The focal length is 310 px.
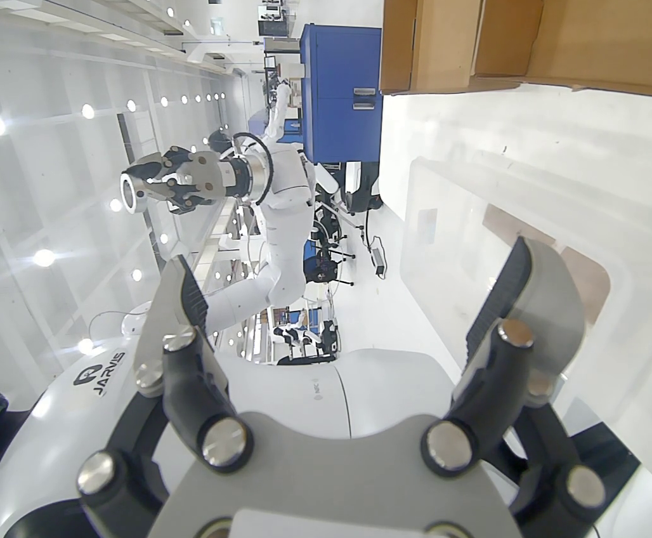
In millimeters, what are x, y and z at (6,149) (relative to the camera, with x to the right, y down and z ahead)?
(-3630, -1330, 3116)

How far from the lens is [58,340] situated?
387.8 cm

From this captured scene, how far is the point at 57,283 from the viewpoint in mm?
3857

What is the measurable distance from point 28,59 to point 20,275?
8.722 ft

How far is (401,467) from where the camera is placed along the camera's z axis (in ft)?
0.20

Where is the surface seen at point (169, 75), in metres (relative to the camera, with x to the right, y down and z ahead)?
(-3.486, -4.337, 6.261)

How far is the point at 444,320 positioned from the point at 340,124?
1.24 meters

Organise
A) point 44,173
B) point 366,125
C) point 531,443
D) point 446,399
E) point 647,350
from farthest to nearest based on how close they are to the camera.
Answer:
point 44,173, point 366,125, point 446,399, point 647,350, point 531,443

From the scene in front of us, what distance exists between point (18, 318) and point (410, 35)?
4734 millimetres

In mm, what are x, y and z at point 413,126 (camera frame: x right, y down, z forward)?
(181, -285, 572)

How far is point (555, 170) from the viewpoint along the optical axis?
0.29 meters

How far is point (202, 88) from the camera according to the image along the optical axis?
22.407ft

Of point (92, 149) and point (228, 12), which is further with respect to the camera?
point (228, 12)

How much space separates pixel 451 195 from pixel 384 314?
100.56 inches

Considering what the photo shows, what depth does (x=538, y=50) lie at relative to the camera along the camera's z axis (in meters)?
0.28

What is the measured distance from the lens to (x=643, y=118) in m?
0.21

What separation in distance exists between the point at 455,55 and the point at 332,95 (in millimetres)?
1057

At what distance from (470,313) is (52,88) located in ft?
18.34

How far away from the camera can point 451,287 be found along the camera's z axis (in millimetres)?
497

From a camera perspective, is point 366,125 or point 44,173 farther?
point 44,173

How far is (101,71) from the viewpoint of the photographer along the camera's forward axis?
4453mm

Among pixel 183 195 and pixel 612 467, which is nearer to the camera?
pixel 183 195

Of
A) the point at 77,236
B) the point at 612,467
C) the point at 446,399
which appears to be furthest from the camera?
the point at 77,236
